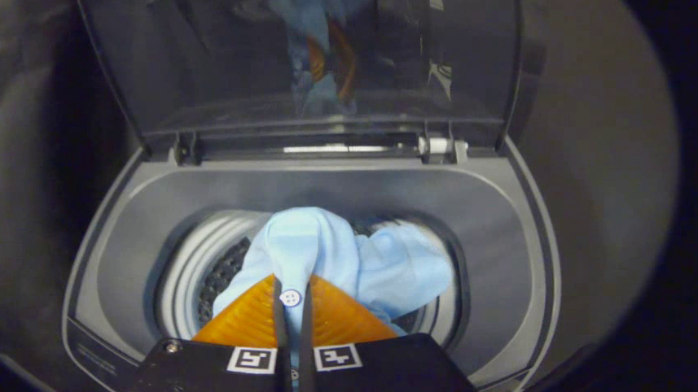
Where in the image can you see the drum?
(191, 273)

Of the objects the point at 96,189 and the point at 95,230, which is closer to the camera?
the point at 95,230

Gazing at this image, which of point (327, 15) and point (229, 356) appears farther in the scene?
point (327, 15)

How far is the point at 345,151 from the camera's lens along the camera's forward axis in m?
0.224

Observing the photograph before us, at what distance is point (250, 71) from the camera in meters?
0.168

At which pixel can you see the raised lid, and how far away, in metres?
(225, 30), 0.134 metres

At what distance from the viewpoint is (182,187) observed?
0.721 feet

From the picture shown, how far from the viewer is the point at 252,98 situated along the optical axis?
0.189 meters

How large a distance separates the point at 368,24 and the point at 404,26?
2.5 centimetres

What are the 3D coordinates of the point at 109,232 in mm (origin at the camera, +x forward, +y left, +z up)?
(156, 197, -43)

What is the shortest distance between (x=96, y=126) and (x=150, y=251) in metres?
0.196

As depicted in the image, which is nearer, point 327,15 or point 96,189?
point 327,15

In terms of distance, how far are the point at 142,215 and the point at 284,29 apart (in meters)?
0.219

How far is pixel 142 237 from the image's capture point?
0.186 m

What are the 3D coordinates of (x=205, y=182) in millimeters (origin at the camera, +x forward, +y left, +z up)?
(225, 134, 12)

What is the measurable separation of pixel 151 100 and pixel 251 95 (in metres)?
0.097

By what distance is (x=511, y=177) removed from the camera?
0.186 m

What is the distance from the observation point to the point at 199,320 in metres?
0.181

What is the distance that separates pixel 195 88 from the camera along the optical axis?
172mm

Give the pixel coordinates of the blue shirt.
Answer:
(340, 257)
